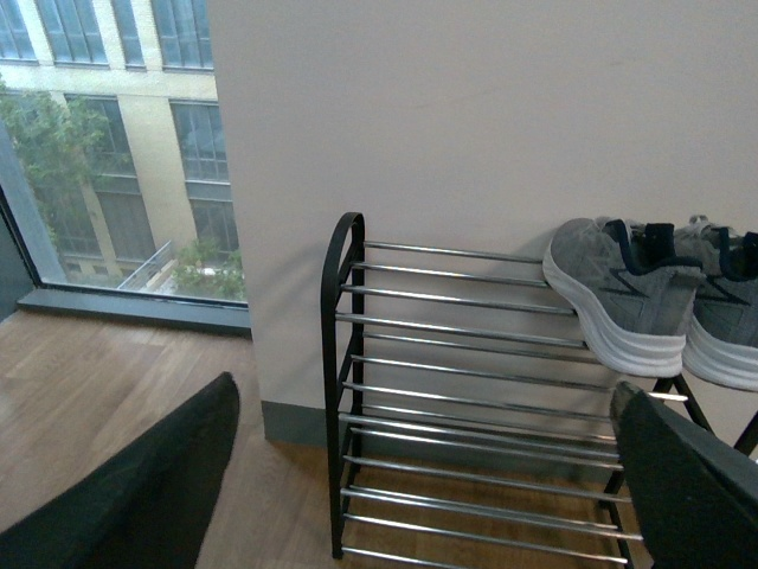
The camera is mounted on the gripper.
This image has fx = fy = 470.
[request] How far ahead of the fingertips, in the direction they point, is the shoes at (622, 296)? I need it in cm.
[reply] 25.9
[request] Does the shoes at (622, 296) lie on the left-hand or right-hand side of the gripper?
[reply] right
